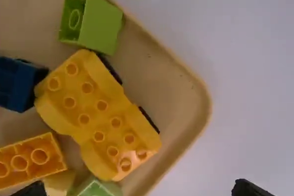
**Question:** Q: lateral offset of the tray at (204, 96) from the end effector's fingertips. Report lengths in centimetres. Just the number. Count right as positive.
**Answer:** +5.4

**Question:** Give the along-axis distance from the fingertip plane to the tray at (204, 96). Report lengths in centimetres. Just the number.
**Answer:** 8.7

**Question:** From the end effector's own viewpoint, up or down to point at the tray at (204, 96)?
**Answer:** up

